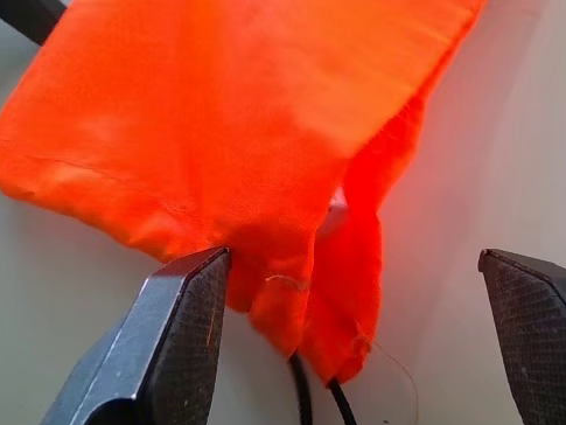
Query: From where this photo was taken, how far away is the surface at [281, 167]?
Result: 0.101 m.
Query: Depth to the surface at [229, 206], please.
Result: 0.106 m.
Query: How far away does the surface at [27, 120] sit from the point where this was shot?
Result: 0.136 m.
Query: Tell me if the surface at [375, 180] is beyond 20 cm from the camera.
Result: No.
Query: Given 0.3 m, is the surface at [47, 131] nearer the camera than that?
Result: Yes.
